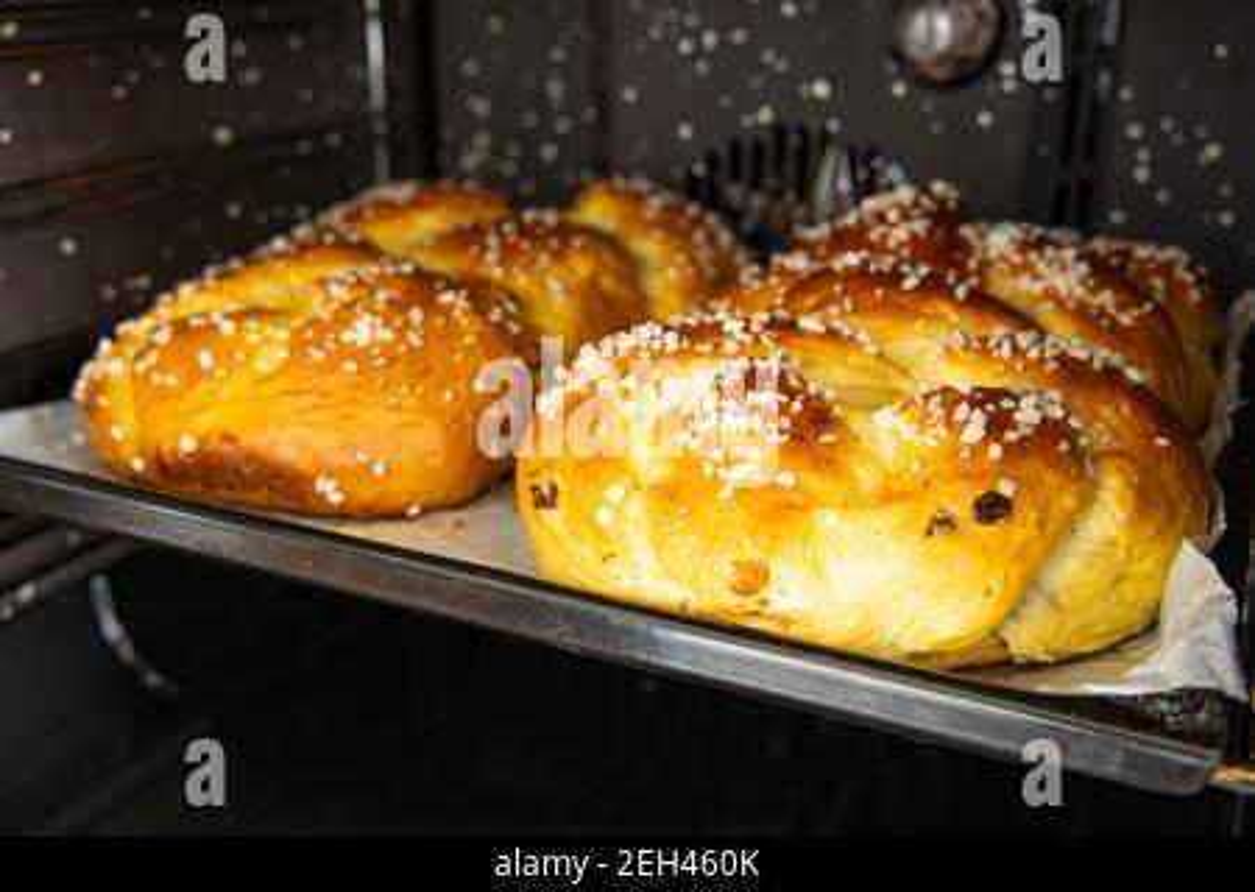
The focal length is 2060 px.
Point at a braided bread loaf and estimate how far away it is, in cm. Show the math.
Position in the image: (355, 349)
Edges: (99, 444), (695, 243)
Apparent size = sqrt((695 - 99)**2 + (444 - 243)**2) = 629 px
Actual size ~ 19.0 cm
Distance from the camera = focal length * actual size / apparent size = 2060 * 19.0 / 629 = 62.2 cm
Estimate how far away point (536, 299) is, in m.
0.680
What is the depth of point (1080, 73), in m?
0.690
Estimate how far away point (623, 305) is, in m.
0.707
